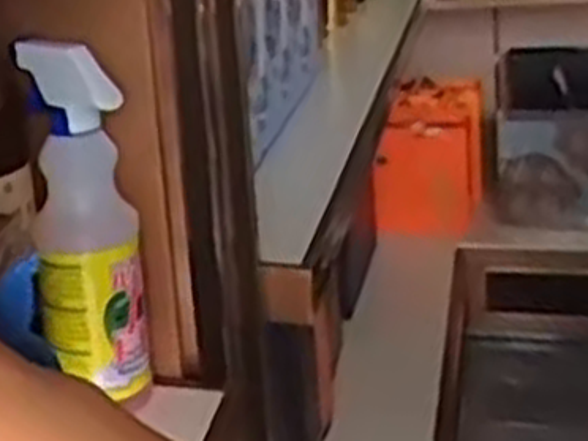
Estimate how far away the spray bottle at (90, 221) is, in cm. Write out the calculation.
Edge pixels: (70, 42), (109, 398)
True span ≈ 22.5 cm
Apparent span = √((109 - 70)² + (398 - 42)²) = 358 px
Focal length ≈ 1140 px
Distance = focal length × true span / apparent span = 1140 × 22.5 / 358 = 71.6 cm
